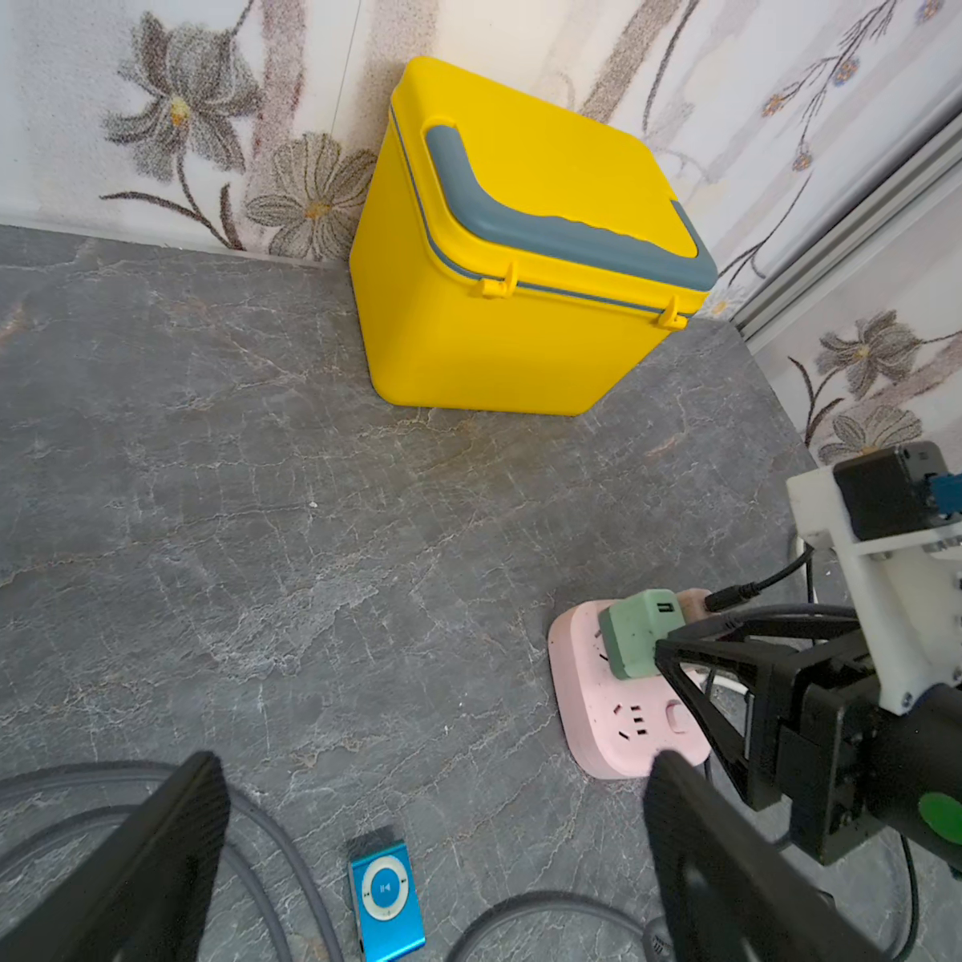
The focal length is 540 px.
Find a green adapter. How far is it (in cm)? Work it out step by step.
Position in the image: (644, 616)
Opposite edges: (605, 646), (684, 622)
Apparent size = sqrt((684 - 605)^2 + (646 - 622)^2) = 83 px
Physical size: about 4.7 cm
Depth = focal length * physical size / apparent size = 540 * 4.7 / 83 = 30.6 cm
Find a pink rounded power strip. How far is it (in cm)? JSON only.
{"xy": [622, 719], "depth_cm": 32.2}
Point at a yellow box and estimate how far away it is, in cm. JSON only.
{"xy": [531, 258], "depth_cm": 29.9}
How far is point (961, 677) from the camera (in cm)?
20.3
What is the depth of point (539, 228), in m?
0.292
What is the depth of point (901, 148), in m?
0.589
